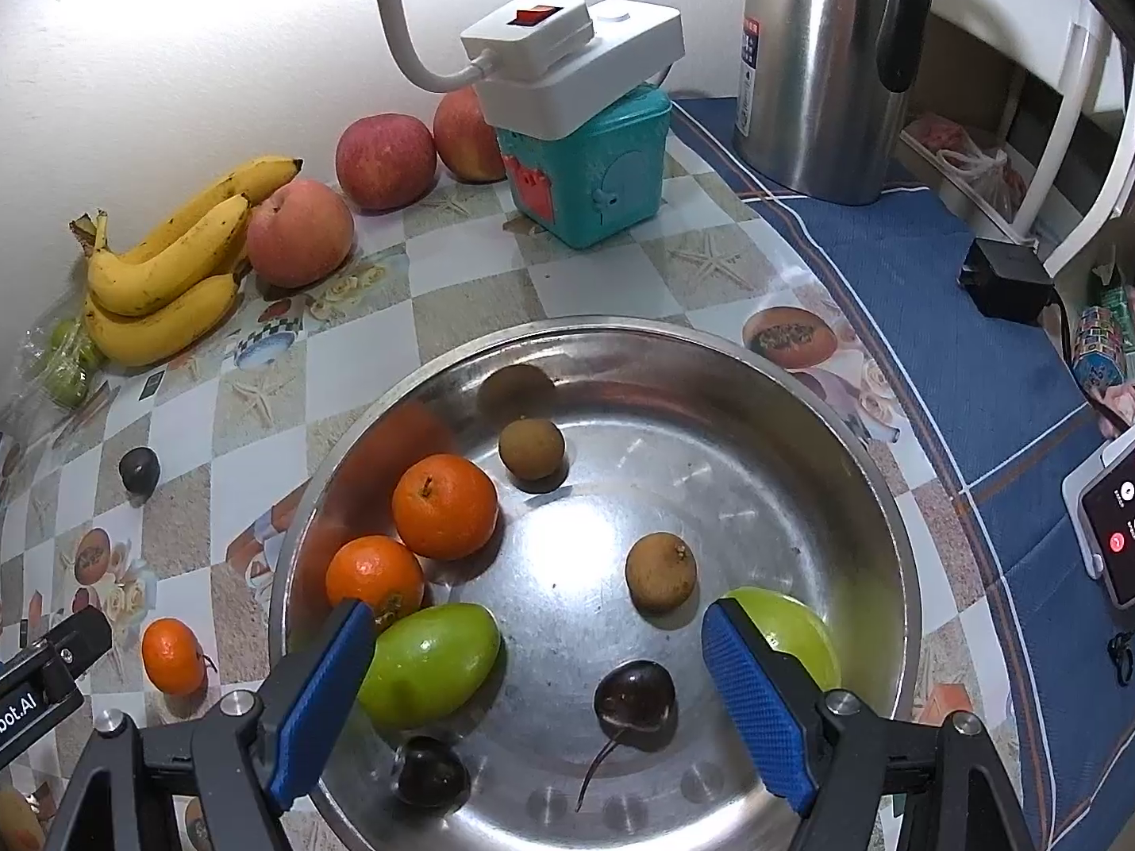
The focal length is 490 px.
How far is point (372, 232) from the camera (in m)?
0.297
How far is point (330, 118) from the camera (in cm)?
28.9
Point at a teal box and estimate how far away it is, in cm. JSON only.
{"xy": [587, 184], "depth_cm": 21.4}
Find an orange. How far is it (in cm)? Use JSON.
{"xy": [442, 499], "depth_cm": 17.0}
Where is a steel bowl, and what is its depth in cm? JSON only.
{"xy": [689, 435], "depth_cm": 19.7}
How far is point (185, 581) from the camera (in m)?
0.207
